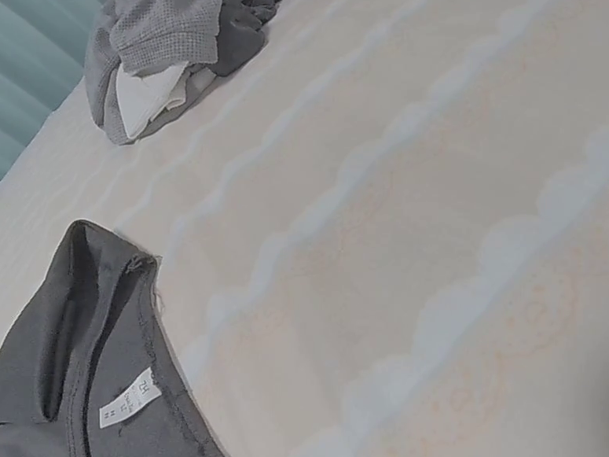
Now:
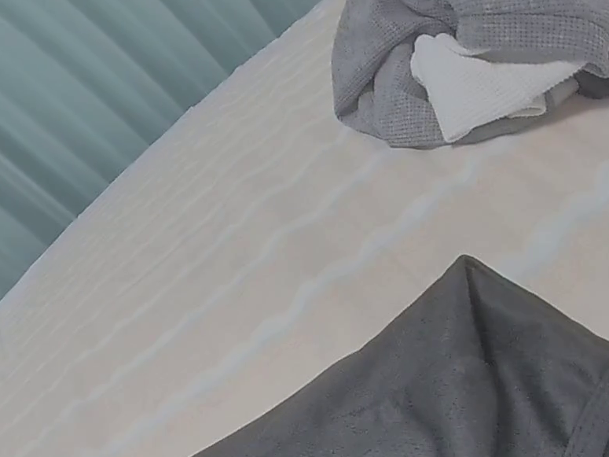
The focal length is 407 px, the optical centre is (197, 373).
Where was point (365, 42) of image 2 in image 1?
[95, 72]
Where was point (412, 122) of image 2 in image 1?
[117, 127]
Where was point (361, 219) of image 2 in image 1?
[85, 204]
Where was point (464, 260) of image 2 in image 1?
[78, 223]
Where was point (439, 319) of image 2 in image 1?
[57, 260]
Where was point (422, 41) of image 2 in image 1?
[120, 67]
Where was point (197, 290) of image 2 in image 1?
[12, 273]
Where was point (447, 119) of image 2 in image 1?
[128, 123]
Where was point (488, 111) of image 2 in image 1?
[145, 112]
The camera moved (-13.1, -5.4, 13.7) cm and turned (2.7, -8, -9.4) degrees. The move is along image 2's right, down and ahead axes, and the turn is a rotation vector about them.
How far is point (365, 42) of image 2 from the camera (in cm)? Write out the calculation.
In image 1: (95, 72)
Lens distortion: too large to triangulate
Estimated depth ≈ 24.2 cm
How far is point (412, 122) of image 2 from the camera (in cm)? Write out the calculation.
In image 1: (117, 127)
Lens distortion: too large to triangulate
Estimated depth ≈ 22.4 cm
